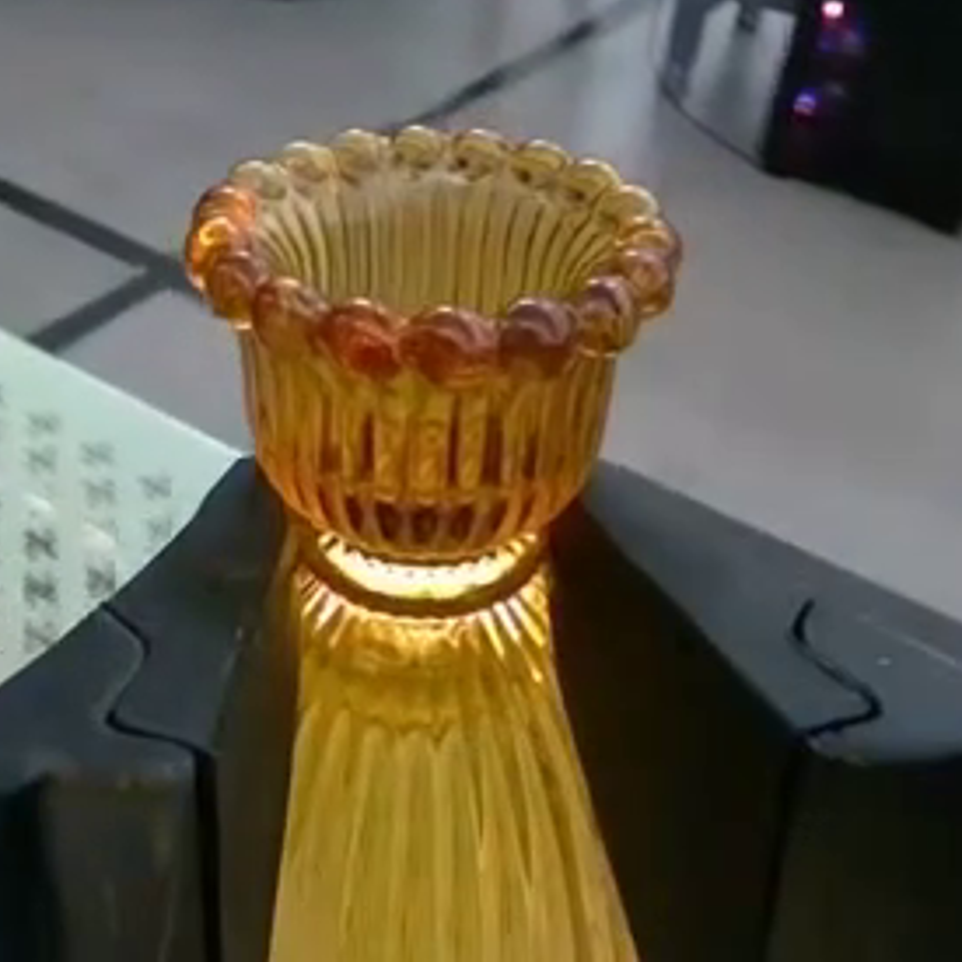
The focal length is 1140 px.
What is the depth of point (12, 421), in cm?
24.1
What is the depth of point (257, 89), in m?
2.677
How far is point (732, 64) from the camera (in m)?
2.937
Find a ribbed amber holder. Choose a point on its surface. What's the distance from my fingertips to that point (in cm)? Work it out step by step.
Where the fingertips would meet: pixel (444, 518), depth ≈ 10.9 cm
Ribbed amber holder: pixel (428, 264), depth ≈ 10.4 cm
Ahead = object depth - fingertip depth = 10.4 - 10.9 = -0.5 cm
Right of the fingertips ≈ -0.2 cm
Down from the fingertips ≈ -2.4 cm
Straight-line distance = sqrt(ahead^2 + right^2 + down^2) = sqrt((-0.5)^2 + (-0.2)^2 + (-2.4)^2) = 2.5 cm
